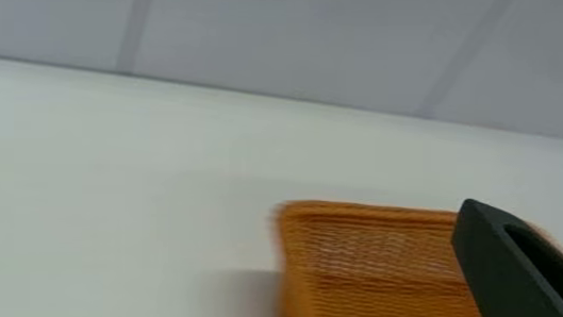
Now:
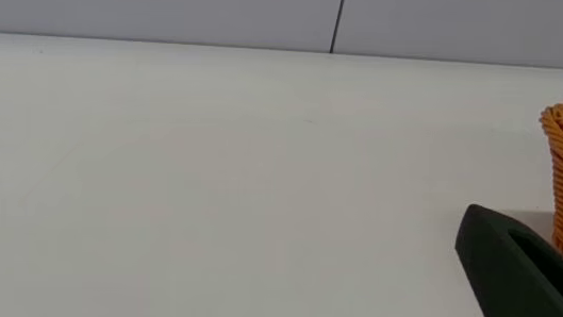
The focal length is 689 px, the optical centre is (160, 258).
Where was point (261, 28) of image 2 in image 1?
[55, 48]
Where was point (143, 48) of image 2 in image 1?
out of view
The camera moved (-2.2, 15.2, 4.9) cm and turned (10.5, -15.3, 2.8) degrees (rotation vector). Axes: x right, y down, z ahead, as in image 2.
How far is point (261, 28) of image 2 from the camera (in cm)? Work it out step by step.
In image 1: (55, 48)
Lens distortion: small
With the camera's turn undone = (55, 48) rotated by (-10.5, 15.3, -2.8) degrees = (234, 182)
Shift in y = 182 - 28 = 154 px
Pixels from centre = 182 - 258 = -76 px
Depth = (focal length × move down - pixels from centre × move ahead) / shift = (689 × 15.2 - (-76) × 4.9) / 154 = (10472.8 - (-372.4)) / 154 = 10845.2 / 154 = 70.4 cm
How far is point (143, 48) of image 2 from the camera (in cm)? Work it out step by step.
In image 1: out of view, so can't triangulate
Estimated depth ≈ 68.8 cm
